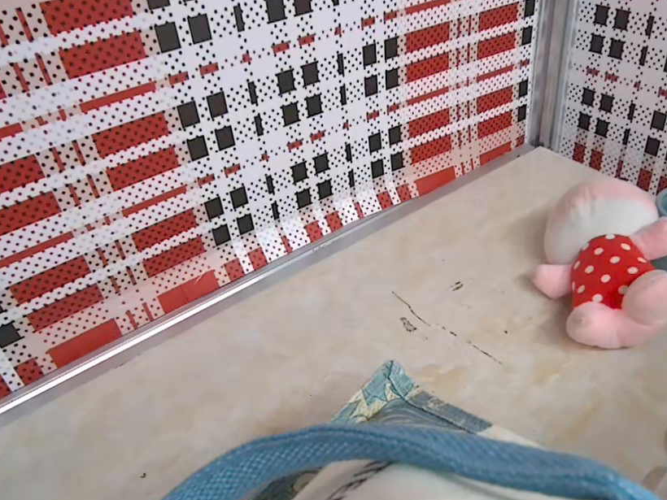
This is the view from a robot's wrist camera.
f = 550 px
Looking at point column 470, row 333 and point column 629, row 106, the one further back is point column 629, row 106.
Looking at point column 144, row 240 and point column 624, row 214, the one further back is point column 144, row 240.
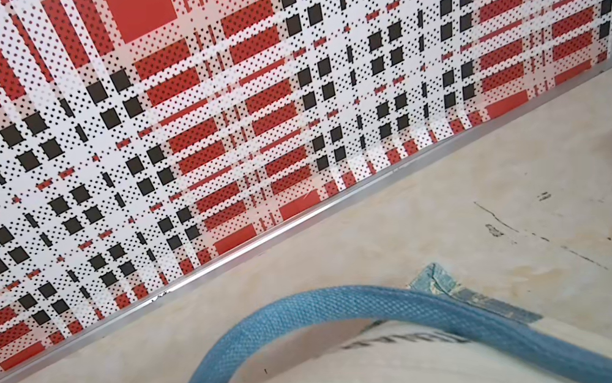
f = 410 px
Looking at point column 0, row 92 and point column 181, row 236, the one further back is point column 181, row 236.
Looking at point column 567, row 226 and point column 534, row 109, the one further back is point column 534, row 109.
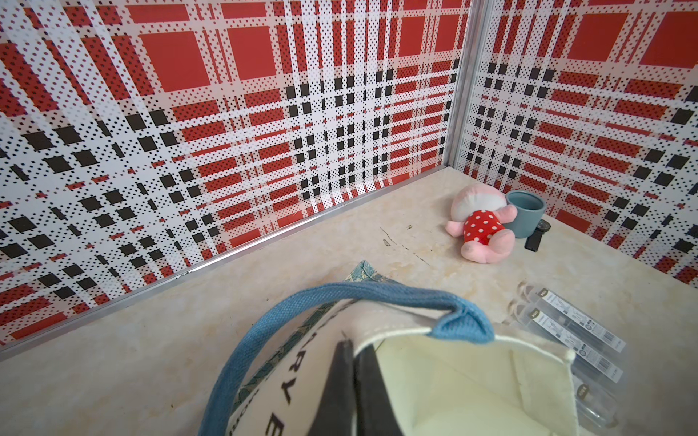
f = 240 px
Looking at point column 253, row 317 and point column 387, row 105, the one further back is point column 387, row 105.
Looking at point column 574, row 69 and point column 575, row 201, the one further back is point column 575, row 201.
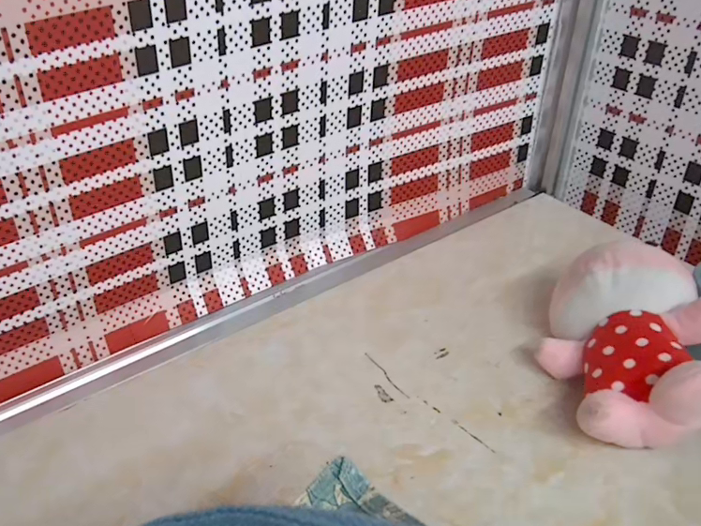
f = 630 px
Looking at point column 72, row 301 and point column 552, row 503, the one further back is point column 72, row 301.
